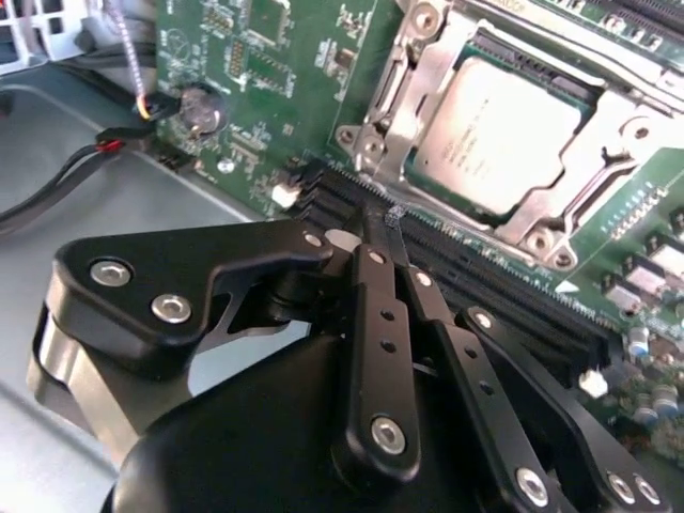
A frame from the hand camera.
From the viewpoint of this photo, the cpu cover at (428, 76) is 13 centimeters away.
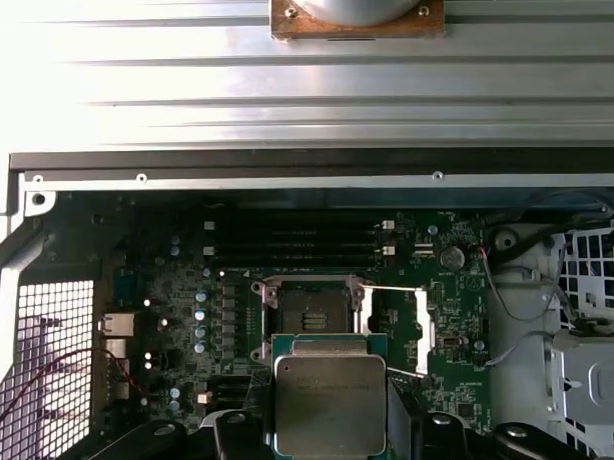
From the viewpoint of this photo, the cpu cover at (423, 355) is 27 centimeters away.
